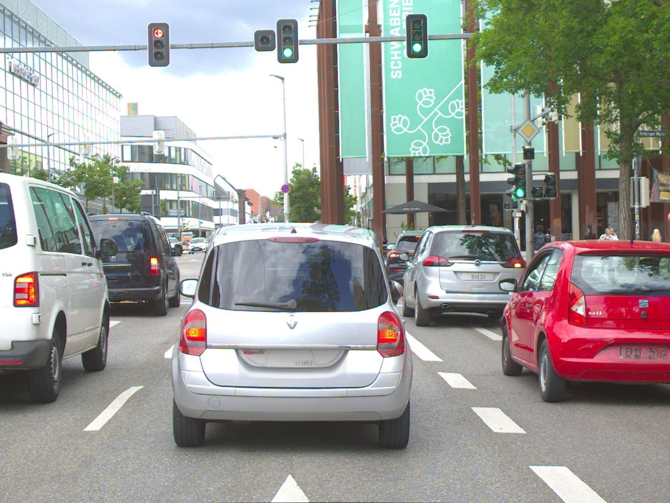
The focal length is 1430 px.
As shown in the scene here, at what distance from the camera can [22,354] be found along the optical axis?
1160 cm

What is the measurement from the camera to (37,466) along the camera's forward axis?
9.18 m

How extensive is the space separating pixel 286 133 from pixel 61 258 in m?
52.4

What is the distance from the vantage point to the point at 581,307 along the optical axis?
39.6 feet

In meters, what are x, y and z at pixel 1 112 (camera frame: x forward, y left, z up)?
(73.41, 17.10, 7.10)

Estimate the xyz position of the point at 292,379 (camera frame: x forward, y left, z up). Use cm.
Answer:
(929, 27, -82)

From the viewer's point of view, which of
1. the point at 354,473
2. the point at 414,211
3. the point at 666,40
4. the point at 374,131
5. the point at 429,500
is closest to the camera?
the point at 429,500

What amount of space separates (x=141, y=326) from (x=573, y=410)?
11649 millimetres

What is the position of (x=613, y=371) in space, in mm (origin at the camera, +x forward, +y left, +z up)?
(12251, -2368, -1015)

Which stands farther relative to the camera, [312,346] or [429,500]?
[312,346]

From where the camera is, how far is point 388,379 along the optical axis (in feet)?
30.7

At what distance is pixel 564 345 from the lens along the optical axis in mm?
12395

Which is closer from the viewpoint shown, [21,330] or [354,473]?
[354,473]

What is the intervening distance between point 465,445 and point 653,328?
9.00ft

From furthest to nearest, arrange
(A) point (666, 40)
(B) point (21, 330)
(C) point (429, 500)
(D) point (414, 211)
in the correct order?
(D) point (414, 211), (A) point (666, 40), (B) point (21, 330), (C) point (429, 500)

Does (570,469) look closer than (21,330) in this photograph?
Yes

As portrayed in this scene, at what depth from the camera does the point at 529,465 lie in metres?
9.44

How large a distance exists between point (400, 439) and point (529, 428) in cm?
210

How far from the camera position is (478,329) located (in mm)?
22877

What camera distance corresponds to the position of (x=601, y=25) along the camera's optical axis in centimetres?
2329

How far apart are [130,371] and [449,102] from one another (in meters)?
49.9

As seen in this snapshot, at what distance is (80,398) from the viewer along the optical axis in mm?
12908

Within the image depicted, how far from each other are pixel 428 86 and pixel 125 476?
56272mm
